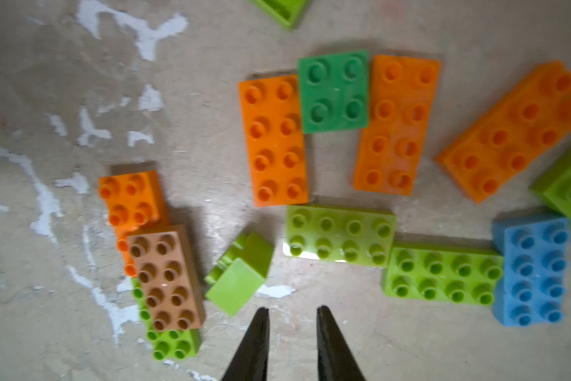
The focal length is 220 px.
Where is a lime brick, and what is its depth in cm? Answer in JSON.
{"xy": [430, 272], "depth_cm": 13.1}
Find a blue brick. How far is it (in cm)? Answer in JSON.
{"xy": [530, 239], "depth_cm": 12.4}
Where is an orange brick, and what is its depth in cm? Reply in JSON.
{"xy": [545, 106], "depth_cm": 10.7}
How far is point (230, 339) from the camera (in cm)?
17.0
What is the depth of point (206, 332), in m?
0.170
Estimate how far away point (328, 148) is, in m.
0.131
